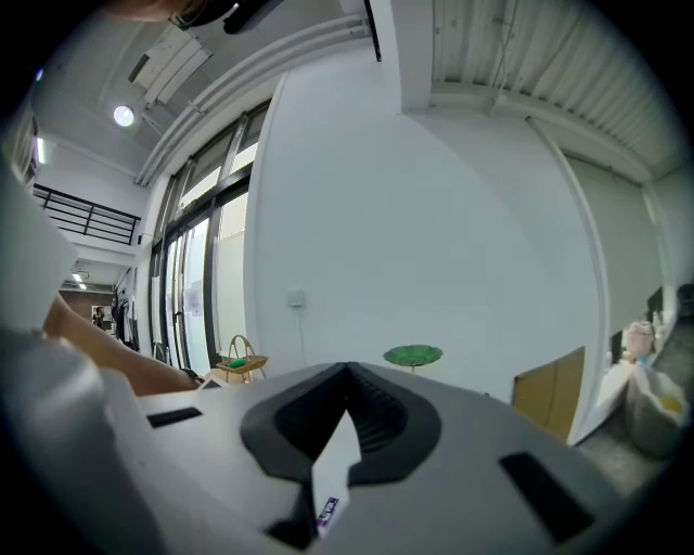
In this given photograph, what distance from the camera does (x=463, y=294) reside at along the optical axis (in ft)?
2.104

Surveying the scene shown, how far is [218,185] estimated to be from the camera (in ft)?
4.986

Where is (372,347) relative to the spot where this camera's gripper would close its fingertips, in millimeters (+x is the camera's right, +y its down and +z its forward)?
(116, 262, 609)

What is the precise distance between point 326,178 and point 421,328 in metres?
0.949

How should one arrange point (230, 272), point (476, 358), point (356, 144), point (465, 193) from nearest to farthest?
point (476, 358) → point (465, 193) → point (356, 144) → point (230, 272)

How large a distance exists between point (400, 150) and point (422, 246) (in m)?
0.603

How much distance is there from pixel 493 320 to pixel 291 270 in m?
1.039

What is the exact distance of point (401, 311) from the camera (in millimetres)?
701

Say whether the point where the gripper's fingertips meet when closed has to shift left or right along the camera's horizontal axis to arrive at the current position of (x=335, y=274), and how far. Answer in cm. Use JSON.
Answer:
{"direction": "left", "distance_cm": 5.7}

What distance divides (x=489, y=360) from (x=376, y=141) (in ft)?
4.386

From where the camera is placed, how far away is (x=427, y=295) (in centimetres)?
68.1

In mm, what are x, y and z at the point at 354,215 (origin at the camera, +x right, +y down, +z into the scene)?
(27, -327, 800)

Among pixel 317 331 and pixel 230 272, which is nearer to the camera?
pixel 317 331

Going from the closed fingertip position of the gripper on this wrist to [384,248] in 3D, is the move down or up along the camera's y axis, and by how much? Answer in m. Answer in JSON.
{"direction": "up", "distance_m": 0.196}

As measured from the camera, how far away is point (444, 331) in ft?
2.120

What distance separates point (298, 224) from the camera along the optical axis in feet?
2.869

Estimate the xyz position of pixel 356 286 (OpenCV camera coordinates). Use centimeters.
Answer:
(3.5, 3.6, 76.2)

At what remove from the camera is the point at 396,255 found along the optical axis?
73.1 cm

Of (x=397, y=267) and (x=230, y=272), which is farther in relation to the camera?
(x=230, y=272)

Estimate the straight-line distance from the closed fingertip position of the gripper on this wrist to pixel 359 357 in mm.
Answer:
695

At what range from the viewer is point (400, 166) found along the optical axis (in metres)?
0.768

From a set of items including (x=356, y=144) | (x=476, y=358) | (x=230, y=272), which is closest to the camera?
(x=476, y=358)

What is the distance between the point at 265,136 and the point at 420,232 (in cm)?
155.5

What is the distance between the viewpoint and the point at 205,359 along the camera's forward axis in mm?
1405

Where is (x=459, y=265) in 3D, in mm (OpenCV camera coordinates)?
(501, -64, 658)

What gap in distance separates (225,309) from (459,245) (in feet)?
6.360

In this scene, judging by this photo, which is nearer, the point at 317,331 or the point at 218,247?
the point at 317,331
